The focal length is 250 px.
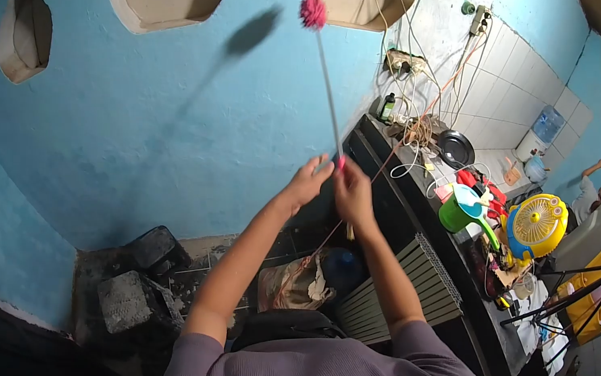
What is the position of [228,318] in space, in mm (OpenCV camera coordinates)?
(-122, 215, 361)

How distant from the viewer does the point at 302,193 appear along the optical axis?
42.1 centimetres

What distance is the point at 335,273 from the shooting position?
1272mm

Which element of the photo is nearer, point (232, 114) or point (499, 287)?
point (499, 287)

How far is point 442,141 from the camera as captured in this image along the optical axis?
1020mm

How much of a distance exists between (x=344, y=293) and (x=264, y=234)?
1054 mm

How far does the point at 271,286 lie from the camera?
1254 millimetres

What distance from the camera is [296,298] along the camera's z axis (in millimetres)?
1172

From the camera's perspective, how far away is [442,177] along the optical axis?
89.6cm

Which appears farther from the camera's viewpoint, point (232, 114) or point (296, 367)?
point (232, 114)

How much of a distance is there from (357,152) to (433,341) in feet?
3.252

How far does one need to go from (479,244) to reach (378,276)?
1.655 feet

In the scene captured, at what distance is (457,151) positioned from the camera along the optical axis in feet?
3.290

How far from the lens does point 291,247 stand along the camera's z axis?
165.1cm

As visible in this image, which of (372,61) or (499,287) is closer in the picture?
(499,287)

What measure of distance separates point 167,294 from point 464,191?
1.522m

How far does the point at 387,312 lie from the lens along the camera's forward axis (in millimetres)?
419

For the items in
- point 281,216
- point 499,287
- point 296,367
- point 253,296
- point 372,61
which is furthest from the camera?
point 253,296

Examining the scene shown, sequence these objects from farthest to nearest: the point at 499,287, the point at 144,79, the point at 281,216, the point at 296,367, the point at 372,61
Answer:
the point at 372,61 > the point at 144,79 > the point at 499,287 > the point at 281,216 > the point at 296,367

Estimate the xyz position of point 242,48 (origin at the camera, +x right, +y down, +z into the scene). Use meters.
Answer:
(-0.201, -0.480, 0.741)

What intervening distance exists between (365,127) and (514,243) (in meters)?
0.830

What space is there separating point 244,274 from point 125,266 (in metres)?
1.472

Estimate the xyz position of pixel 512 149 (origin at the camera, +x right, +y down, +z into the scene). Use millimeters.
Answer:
(2159, -409, 1831)
